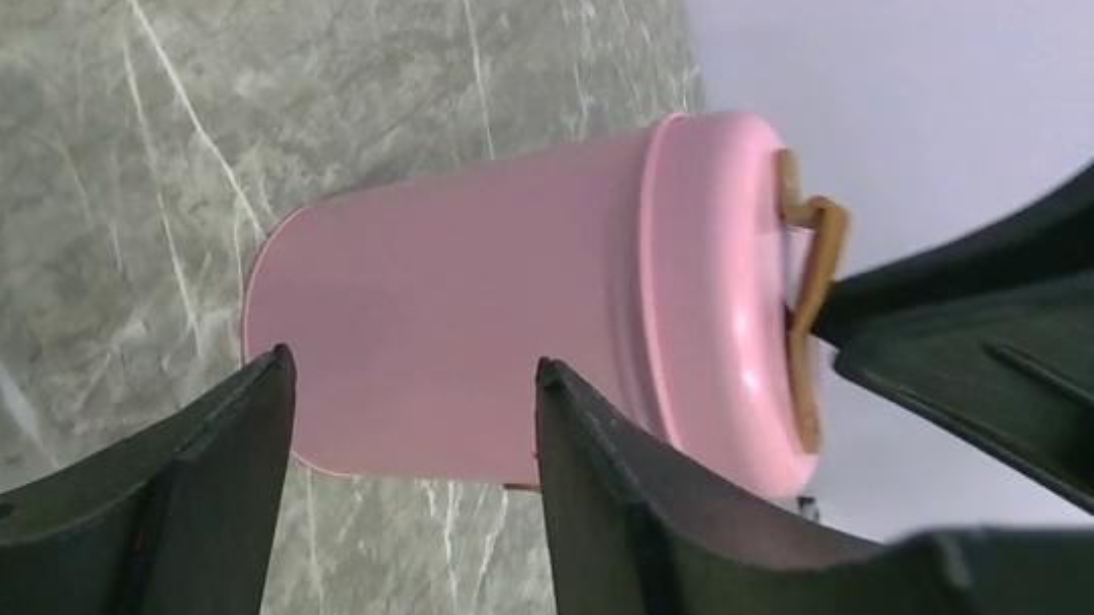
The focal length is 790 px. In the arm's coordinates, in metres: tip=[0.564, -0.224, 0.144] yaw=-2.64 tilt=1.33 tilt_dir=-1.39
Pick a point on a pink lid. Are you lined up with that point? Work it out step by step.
Pink lid: pixel (714, 261)
Where the gripper would land if it went straight down: (86, 410)
Offset right in the image ≈ 0.062 m
Offset up in the image ≈ 0.031 m
Image right, in the arm's axes = (cos(yaw), sin(yaw)) = (cos(-2.64), sin(-2.64)) = (-0.877, -0.481)
Image up, in the arm's axes = (-sin(yaw), cos(yaw)) = (0.481, -0.877)
Move = offset right × image right + offset up × image up = 0.062 × (-0.877, -0.481) + 0.031 × (0.481, -0.877) = (-0.039, -0.057) m
New position = tip + move = (0.564, -0.224) + (-0.039, -0.057) = (0.525, -0.281) m
Length of the move = √((-0.039)² + (-0.057)²) = 0.069 m
Lined up (within 0.02 m)? 0.069 ≥ 0.02, so no
